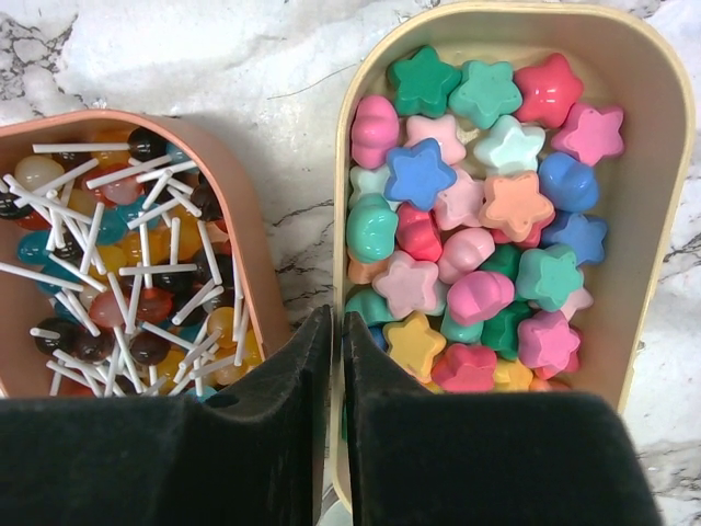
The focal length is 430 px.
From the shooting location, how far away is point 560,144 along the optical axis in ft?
0.48

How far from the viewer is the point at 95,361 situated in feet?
0.55

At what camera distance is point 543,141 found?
0.15m

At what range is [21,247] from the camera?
0.16 meters

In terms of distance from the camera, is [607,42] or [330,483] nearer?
[607,42]

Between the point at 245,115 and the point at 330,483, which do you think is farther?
the point at 330,483

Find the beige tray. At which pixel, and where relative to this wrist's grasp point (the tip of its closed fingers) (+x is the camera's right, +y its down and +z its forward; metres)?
(646, 219), offset (0.100, -0.034, -0.013)

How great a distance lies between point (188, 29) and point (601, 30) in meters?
0.14

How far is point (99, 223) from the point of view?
0.512 ft

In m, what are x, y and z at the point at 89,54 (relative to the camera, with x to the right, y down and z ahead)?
(-0.100, -0.080, 0.160)

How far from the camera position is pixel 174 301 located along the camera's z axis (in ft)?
0.54

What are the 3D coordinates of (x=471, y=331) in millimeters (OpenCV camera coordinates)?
(43, 24, 158)

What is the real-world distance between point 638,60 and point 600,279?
0.242ft

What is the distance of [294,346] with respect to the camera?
108mm

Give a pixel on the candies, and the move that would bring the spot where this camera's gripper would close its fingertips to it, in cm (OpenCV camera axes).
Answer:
(482, 208), offset (4.9, -3.9, -0.5)

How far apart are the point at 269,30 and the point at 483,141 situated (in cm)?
8.7

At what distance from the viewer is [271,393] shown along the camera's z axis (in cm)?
7.9

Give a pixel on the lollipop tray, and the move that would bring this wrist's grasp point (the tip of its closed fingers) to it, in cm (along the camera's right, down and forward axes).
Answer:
[248, 256], offset (-2.9, -2.3, -0.7)

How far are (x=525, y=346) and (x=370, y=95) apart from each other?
105 mm

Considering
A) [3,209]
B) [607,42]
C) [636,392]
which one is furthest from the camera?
[636,392]
